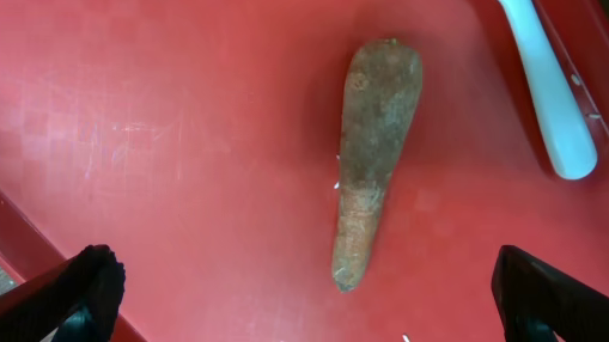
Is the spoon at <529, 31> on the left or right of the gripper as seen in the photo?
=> right
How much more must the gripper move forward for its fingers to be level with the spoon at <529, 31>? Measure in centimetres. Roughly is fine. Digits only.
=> 11
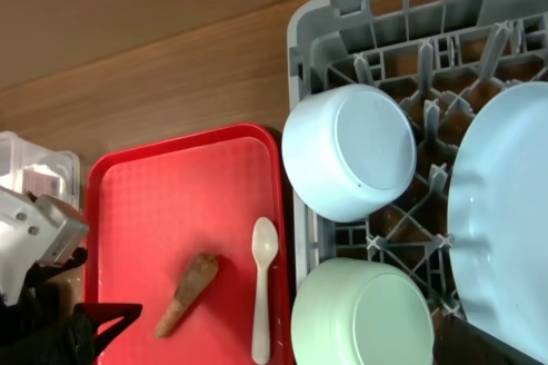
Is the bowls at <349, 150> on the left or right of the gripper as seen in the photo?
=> right
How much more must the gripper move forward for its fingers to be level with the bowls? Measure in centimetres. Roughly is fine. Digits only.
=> 19
